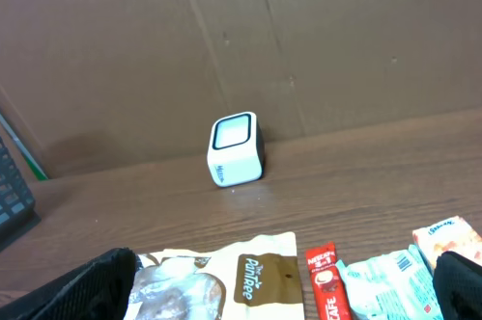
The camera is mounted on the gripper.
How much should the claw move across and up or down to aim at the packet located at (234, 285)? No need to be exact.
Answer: 5 centimeters to the left, 18 centimeters down
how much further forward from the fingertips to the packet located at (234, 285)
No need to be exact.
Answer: 15 centimeters
